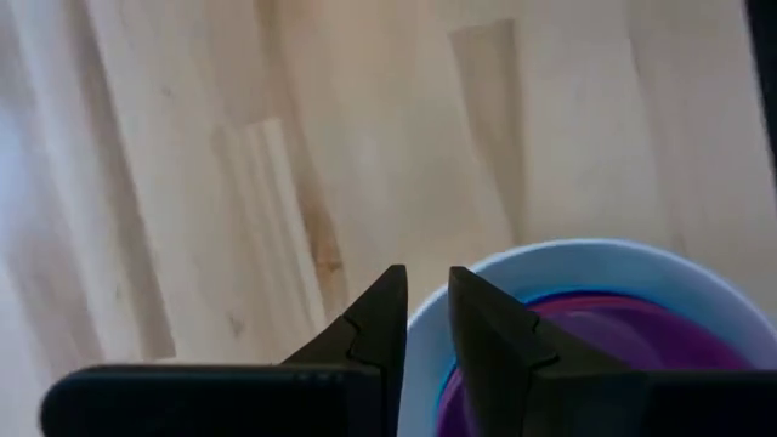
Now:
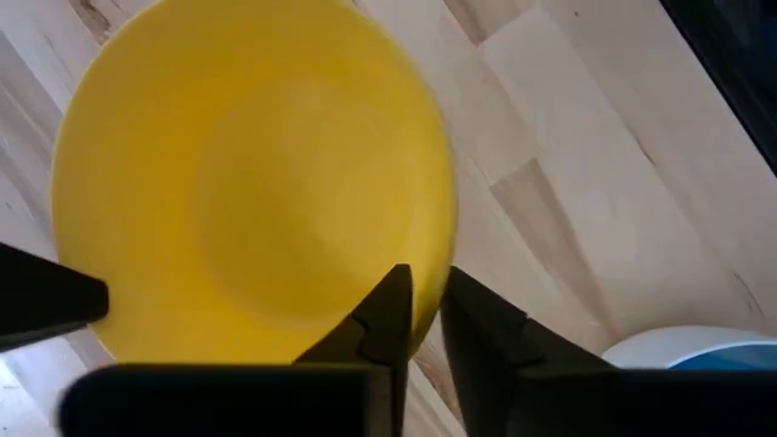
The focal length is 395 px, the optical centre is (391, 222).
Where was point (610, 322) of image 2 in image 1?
[523, 234]
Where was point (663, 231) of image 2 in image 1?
[620, 155]
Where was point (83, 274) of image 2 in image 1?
moved
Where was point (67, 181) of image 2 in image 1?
out of view
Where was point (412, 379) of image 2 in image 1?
[287, 215]
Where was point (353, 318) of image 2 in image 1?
on the gripper
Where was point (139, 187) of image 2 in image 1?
out of view
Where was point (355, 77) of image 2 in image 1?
out of view
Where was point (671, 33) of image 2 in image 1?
out of view
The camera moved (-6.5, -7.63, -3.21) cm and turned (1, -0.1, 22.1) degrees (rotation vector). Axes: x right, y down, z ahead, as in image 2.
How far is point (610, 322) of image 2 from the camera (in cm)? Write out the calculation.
Same point in image 1: (523, 234)
Lens distortion: small
With the camera's turn undone = (523, 234) rotated by (-1, 0.1, -22.1) degrees = (520, 190)
Shift in y = 190 − 322 = -132 px
Pixels from centre = 190 − 222 = -32 px
Depth = (focal length × move down − pixels from centre × move ahead) / shift = (395 × (-7.63) − (-32) × (-3.21)) / (-132) = (-3013.85 − 102.72) / (-132) = -3116.57 / (-132) = 23.6 cm
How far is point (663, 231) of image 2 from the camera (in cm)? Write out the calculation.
Same point in image 1: (620, 155)
Lens distortion: small
With the camera's turn undone = (620, 155) rotated by (-1, 0.1, -22.1) degrees = (579, 81)
Shift in y = 81 − 231 = -150 px
Pixels from centre = 81 − 222 = -141 px
Depth = (focal length × move down − pixels from centre × move ahead) / shift = (395 × (-7.63) − (-141) × (-3.21)) / (-150) = (-3013.85 − 452.61) / (-150) = -3466.46 / (-150) = 23.1 cm
